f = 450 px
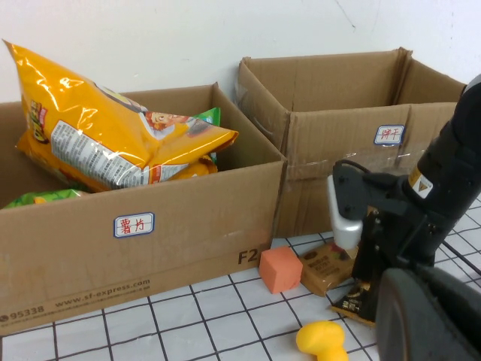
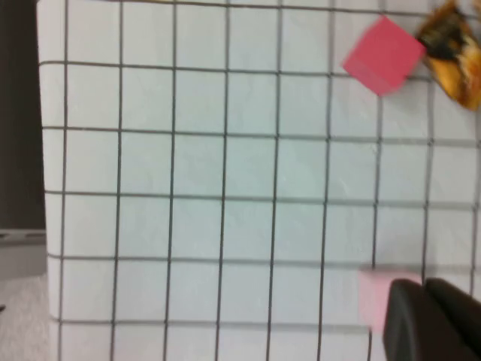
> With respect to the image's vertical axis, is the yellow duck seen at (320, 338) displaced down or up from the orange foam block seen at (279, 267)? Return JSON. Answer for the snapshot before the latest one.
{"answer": "down"}
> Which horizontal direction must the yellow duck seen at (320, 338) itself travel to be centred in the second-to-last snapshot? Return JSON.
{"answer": "left"}
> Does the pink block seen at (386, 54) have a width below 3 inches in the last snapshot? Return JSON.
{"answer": true}
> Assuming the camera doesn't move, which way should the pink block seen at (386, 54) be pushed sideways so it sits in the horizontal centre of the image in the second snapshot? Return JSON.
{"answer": "left"}
